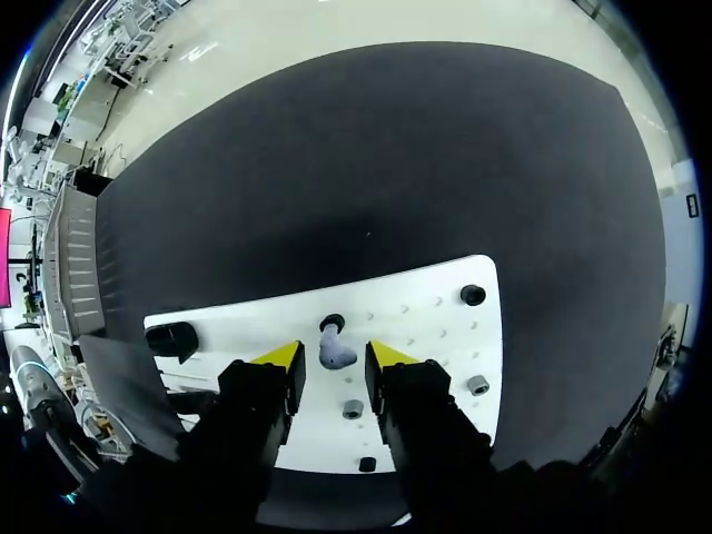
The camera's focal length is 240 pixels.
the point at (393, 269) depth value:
13.4 centimetres
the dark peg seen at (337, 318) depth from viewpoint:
12.4 centimetres
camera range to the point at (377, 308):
12.9 centimetres
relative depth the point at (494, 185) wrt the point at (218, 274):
-3.2 centimetres
